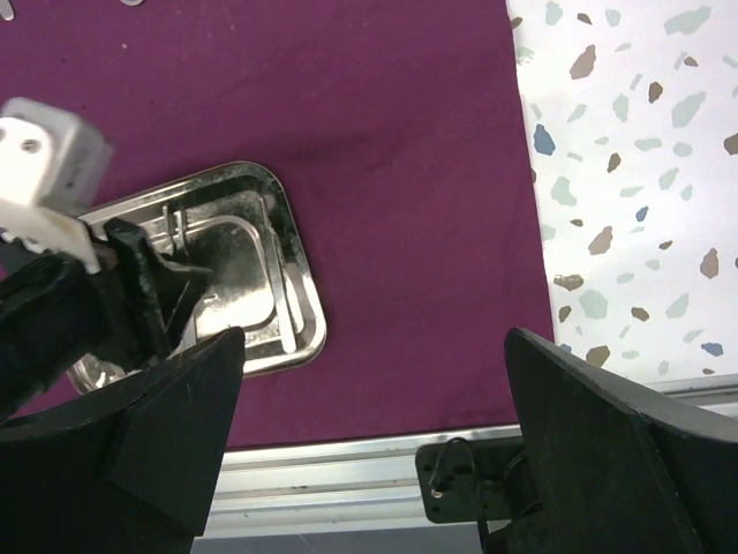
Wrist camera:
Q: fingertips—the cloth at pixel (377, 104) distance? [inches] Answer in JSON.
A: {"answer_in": 8.7}
